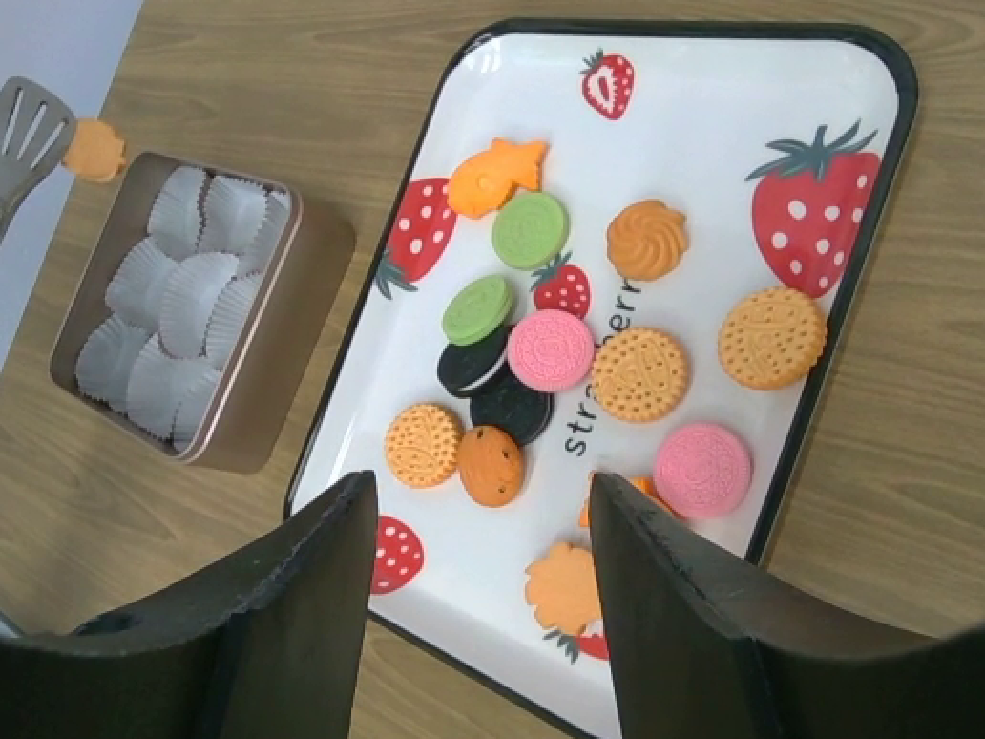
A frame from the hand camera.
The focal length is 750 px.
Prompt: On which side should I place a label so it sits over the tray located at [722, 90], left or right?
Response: right

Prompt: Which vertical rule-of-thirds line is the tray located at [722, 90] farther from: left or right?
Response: left

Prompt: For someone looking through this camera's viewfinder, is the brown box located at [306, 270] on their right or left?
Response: left

